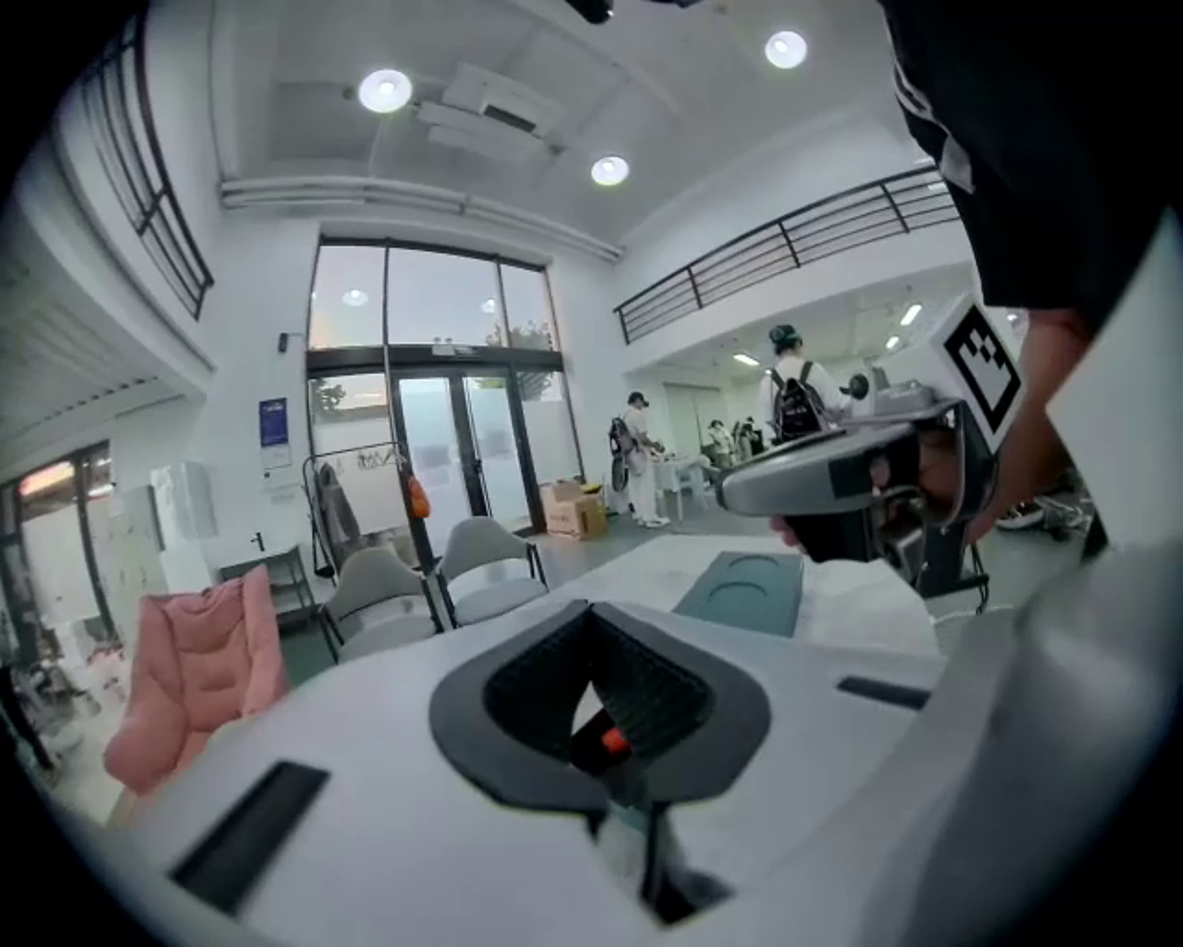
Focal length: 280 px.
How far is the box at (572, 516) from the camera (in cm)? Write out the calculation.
Real span ≈ 81.3 cm
Endpoints: (546, 516), (605, 516)
Span in the image = 605 - 546 = 59 px
Distance = focal length * real span / span in the image = 280 * 81.3 / 59 = 385.8 cm
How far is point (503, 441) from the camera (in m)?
3.72
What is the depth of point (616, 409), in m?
4.85
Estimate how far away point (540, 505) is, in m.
3.97
